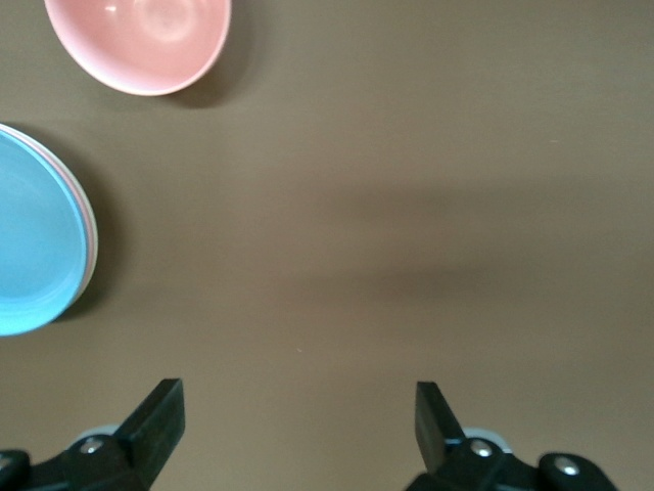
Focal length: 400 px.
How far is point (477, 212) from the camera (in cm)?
40.2
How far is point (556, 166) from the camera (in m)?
0.392
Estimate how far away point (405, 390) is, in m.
0.456
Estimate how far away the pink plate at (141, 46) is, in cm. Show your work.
Physical span ≈ 12.2 cm
Edge pixels: (64, 48), (222, 48)
Span in pixels = 222 − 64 = 158 px
Depth = focal length × physical span ÷ span in pixels = 400 × 12.2 ÷ 158 = 30.9 cm
